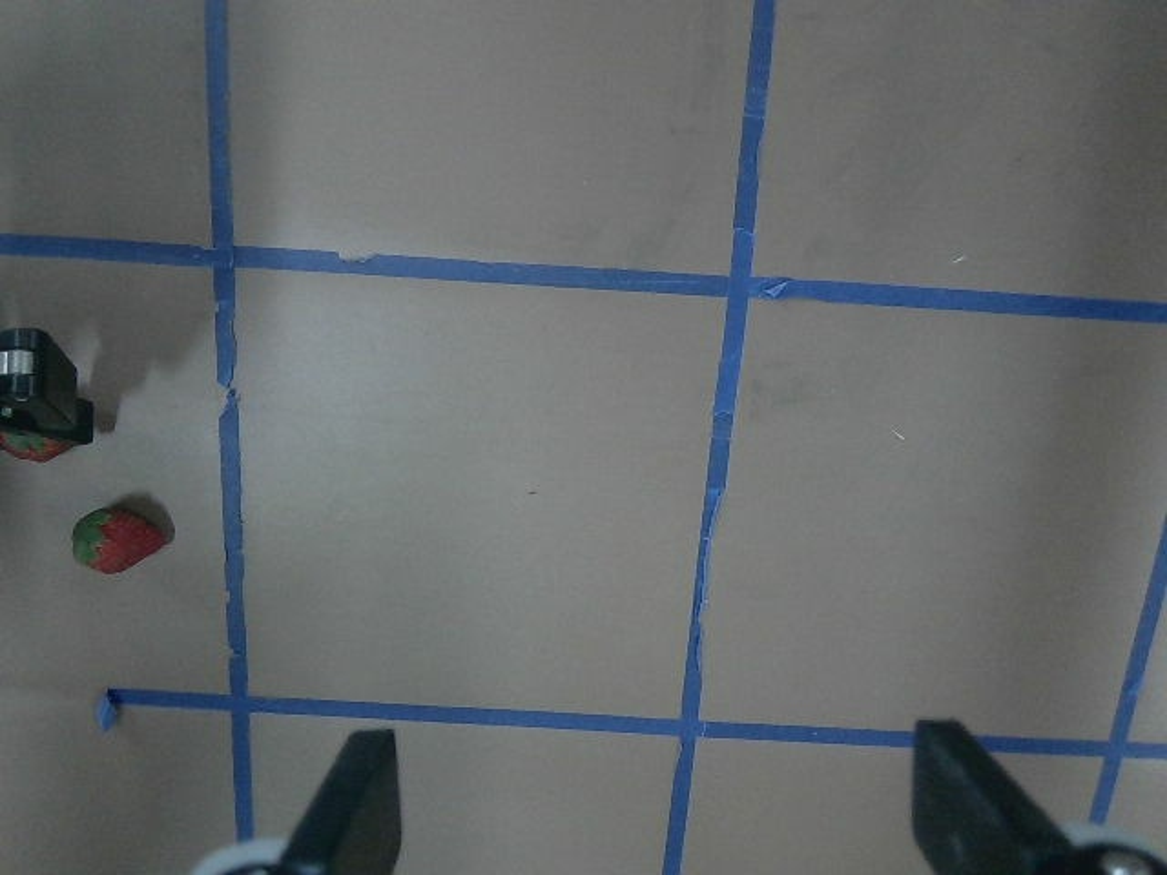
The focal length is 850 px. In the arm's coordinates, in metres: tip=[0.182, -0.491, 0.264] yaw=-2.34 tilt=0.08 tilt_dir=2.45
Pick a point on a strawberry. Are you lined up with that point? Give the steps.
Strawberry: at (115, 538)
Going straight down, the gripper lands at: (612, 458)
Error right in the picture ≈ -0.238 m
Error up in the picture ≈ -0.029 m
Picture right, in the arm's axes = (cos(yaw), sin(yaw)) = (cos(-2.34), sin(-2.34)) = (-0.696, -0.718)
Picture up, in the arm's axes = (-sin(yaw), cos(yaw)) = (0.718, -0.696)
Move = error right × picture right + error up × picture up = -0.238 × (-0.696, -0.718) + (-0.029) × (0.718, -0.696) = (0.145, 0.191) m
Target = tip + move = (0.182, -0.491) + (0.145, 0.191) = (0.327, -0.300) m
Distance to move = √(0.145² + 0.191²) = 0.240 m
Lined up (within 0.02 m)? 0.240 ≥ 0.02, so no
